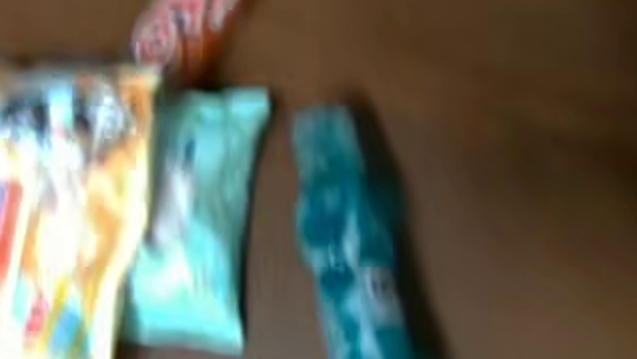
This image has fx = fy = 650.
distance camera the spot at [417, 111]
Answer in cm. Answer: I'd estimate 34.7 centimetres.
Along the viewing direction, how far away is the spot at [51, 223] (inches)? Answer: 12.1 inches.
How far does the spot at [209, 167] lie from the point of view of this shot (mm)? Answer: Roughly 319 millimetres.
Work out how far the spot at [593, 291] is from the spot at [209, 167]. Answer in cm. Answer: About 19.8 centimetres, straight-line.
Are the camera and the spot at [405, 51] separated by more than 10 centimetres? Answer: Yes.
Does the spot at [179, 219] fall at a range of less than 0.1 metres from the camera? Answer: No.
